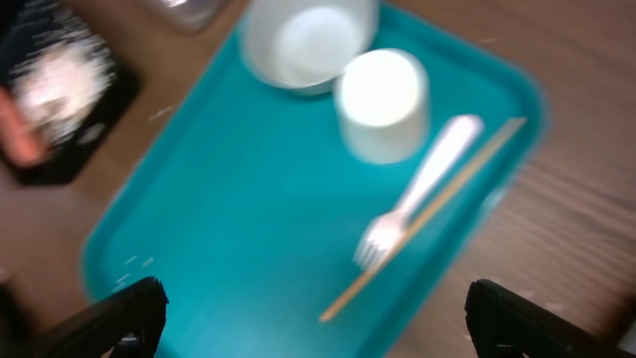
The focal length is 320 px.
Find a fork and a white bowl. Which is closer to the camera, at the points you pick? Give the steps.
Fork: at (417, 189), depth ≈ 27.5 cm
White bowl: at (309, 45), depth ≈ 32.5 cm
Compare the depths: 27.5 < 32.5
Closer: fork
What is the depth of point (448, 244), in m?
0.26
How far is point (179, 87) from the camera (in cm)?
36.8
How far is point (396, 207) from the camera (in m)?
0.28
